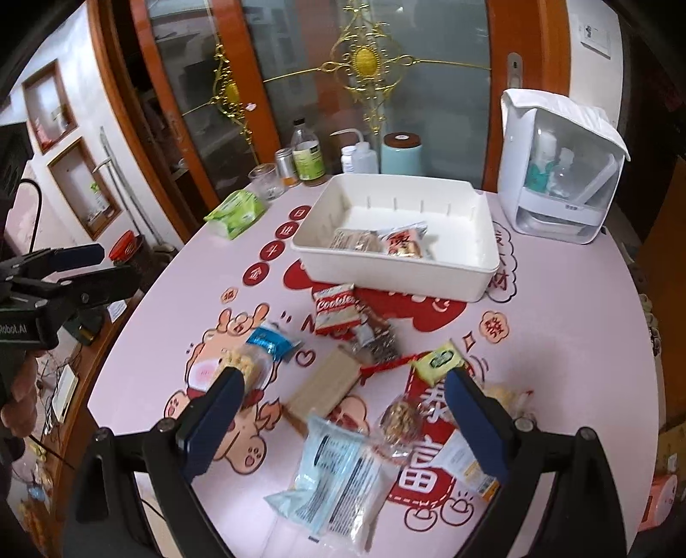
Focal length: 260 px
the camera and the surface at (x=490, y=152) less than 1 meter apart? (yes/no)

Yes

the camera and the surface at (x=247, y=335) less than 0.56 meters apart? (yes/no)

Yes

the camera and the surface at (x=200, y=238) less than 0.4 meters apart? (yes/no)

No

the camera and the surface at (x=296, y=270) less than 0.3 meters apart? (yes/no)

No

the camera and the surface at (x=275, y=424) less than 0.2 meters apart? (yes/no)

No

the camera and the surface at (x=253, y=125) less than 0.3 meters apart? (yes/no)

No

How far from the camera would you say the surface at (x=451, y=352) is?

Around 0.324 meters

